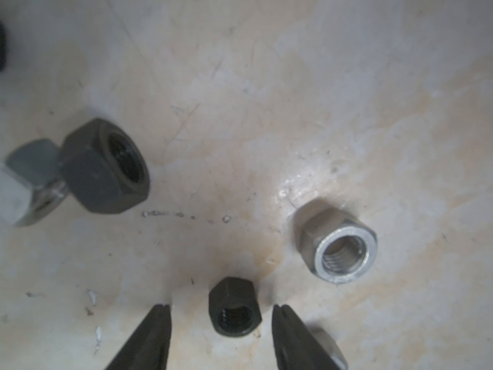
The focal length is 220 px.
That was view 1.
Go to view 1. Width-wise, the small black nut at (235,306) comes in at 0.8 in.
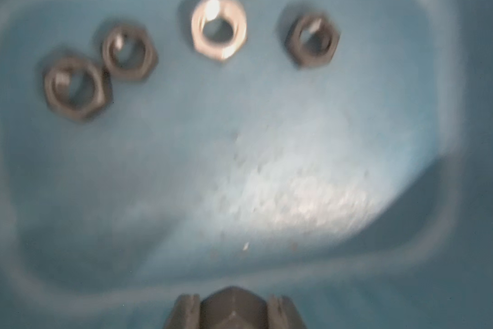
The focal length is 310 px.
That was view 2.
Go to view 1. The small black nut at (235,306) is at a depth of 3.6 in.
